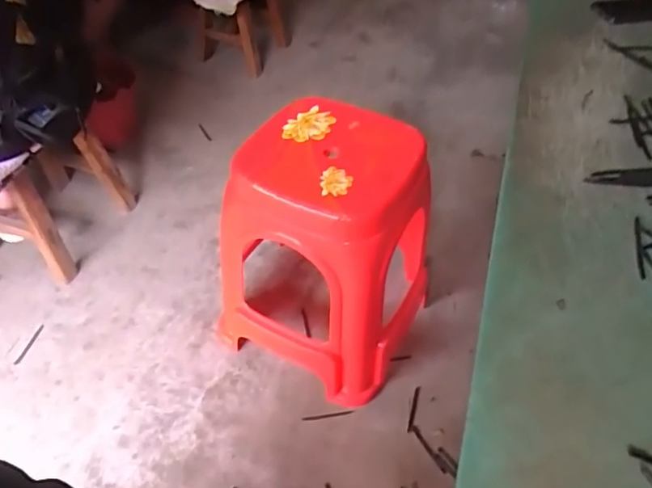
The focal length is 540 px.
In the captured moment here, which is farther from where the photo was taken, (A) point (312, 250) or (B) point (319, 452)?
(B) point (319, 452)

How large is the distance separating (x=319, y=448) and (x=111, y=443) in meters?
0.42

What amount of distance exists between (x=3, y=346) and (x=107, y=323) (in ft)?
0.79

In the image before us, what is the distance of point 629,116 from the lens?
766 millimetres

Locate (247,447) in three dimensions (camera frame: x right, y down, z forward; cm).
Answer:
(-15.1, 39.3, 104.5)

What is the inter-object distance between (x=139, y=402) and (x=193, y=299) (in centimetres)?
27.5

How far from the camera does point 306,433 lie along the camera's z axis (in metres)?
1.07

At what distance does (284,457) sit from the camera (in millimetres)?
1033

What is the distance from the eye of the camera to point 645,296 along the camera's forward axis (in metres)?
0.56

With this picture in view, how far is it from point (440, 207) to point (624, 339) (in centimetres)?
104.0

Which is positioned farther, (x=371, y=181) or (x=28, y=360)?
(x=28, y=360)

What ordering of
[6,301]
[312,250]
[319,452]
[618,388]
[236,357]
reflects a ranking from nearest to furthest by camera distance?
[618,388] < [312,250] < [319,452] < [236,357] < [6,301]

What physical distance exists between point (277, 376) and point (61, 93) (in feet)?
2.29

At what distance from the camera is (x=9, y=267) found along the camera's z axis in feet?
4.41

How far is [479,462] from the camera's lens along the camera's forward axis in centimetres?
44.3

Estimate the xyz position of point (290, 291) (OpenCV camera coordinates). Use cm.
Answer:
(-8.3, 10.9, 124.4)

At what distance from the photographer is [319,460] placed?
103.1 cm

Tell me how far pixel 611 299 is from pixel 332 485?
657 mm

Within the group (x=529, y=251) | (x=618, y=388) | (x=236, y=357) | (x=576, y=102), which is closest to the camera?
(x=618, y=388)

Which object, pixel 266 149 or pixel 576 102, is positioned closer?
pixel 576 102

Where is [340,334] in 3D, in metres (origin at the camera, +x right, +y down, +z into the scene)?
(0.026, 0.170, 1.007)

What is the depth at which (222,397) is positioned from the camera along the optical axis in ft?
3.64

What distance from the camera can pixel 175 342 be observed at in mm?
1202
